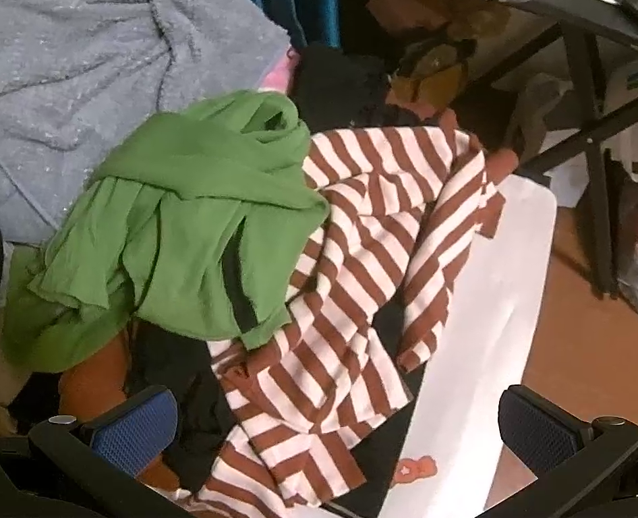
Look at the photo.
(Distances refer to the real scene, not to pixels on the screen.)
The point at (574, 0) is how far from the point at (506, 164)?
239 mm

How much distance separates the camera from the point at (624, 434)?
75 mm

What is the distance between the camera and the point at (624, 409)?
931 mm

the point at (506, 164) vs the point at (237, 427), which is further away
The point at (506, 164)

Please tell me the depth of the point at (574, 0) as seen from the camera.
513 mm

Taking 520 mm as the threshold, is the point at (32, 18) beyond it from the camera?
No

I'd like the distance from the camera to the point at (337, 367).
461 mm

